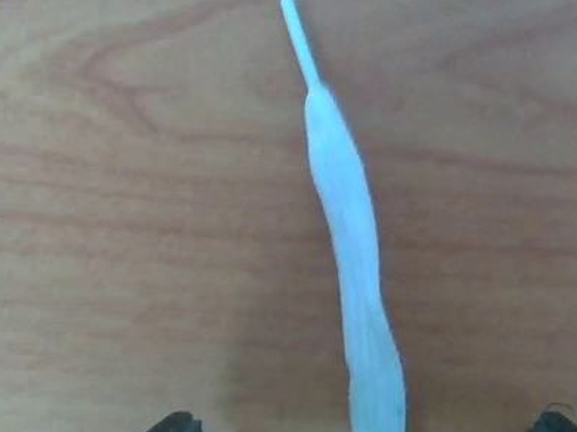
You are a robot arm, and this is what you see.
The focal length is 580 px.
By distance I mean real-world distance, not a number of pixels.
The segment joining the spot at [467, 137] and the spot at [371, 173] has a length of 1.7 cm.
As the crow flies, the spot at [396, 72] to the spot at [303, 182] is 2.5 cm.
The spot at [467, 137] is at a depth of 9.5 cm.
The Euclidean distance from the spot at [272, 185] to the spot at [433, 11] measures 4.1 cm.
